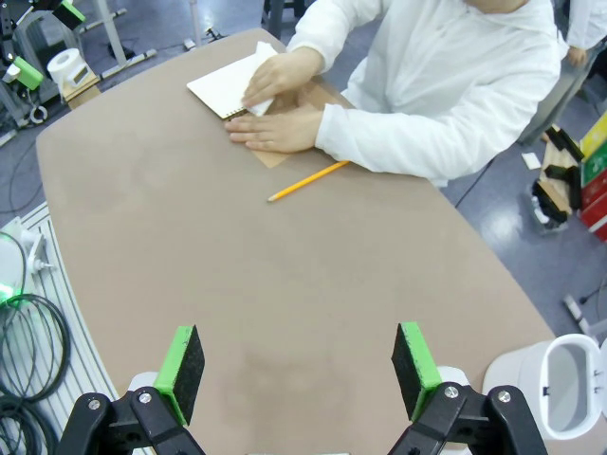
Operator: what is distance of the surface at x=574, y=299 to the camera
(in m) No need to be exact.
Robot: Roughly 1.44 metres.
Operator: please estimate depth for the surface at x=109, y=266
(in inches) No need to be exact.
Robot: Estimated at 18 inches.
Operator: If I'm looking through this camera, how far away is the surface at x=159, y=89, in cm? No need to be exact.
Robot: Roughly 63 centimetres.
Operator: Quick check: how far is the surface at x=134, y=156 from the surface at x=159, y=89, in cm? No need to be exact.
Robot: 18 centimetres
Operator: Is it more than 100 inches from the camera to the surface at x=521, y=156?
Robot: No
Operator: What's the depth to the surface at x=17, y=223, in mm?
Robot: Somewhere near 616 millimetres.
